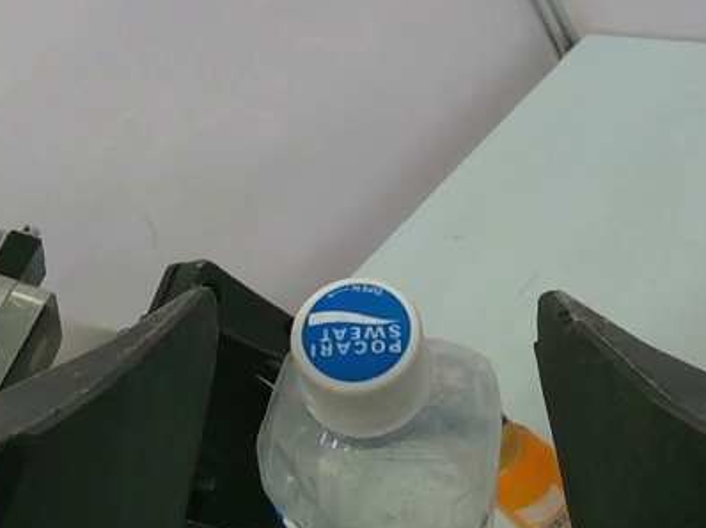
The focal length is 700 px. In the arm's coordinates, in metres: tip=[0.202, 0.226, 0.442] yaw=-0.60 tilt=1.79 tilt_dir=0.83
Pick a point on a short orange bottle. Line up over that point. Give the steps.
Short orange bottle: pixel (533, 484)
Going straight down, the gripper lands: below the image
Gap right in the image ≈ -0.084 m
Gap up in the image ≈ 0.180 m
Image right, in the arm's axes = (cos(yaw), sin(yaw)) = (cos(-0.60), sin(-0.60)) = (0.825, -0.565)
Image up, in the arm's axes = (-sin(yaw), cos(yaw)) = (0.565, 0.825)
Move = gap right · image right + gap up · image up = -0.084 · (0.825, -0.565) + 0.180 · (0.565, 0.825) = (0.032, 0.196) m
Target = tip + move = (0.202, 0.226) + (0.032, 0.196) = (0.234, 0.422) m
Length of the move = √(0.032² + 0.196²) = 0.199 m
Lined up to begin with (within 0.02 m)? 0.199 ≥ 0.02, so no
